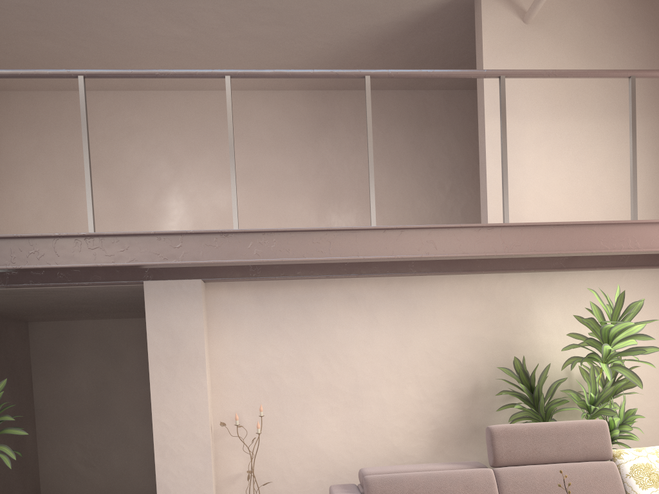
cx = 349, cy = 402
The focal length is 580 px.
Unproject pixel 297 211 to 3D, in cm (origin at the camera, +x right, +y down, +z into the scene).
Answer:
(-55, -201, 613)

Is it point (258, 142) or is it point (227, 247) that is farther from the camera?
point (258, 142)

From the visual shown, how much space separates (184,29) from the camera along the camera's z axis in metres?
4.92

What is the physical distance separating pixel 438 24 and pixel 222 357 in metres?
3.44

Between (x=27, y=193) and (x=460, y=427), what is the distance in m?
4.90

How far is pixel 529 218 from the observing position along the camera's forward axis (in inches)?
181

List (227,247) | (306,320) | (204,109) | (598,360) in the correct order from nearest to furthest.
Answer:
(227,247) → (598,360) → (306,320) → (204,109)

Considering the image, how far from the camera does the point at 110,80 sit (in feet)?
18.7

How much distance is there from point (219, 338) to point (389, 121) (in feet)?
11.1

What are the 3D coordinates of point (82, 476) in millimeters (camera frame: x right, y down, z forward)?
(-3048, 846, 6653)

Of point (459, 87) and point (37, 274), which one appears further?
point (459, 87)

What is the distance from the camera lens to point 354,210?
6185mm

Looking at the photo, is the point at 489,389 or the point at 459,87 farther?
the point at 459,87

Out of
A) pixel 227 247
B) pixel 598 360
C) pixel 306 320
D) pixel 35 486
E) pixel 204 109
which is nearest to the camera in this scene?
pixel 227 247

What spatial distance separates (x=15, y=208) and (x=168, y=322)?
306 centimetres

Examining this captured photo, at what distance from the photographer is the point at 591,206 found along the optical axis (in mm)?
4646

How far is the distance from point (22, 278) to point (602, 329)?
4051 millimetres

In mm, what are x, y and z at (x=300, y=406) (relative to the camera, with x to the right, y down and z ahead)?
(-372, 31, 4429)

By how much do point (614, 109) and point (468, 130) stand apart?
75.5 inches

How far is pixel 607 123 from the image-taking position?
462 centimetres

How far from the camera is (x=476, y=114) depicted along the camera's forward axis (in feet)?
20.5

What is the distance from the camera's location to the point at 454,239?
12.3 feet

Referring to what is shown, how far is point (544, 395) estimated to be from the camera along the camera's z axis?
460cm
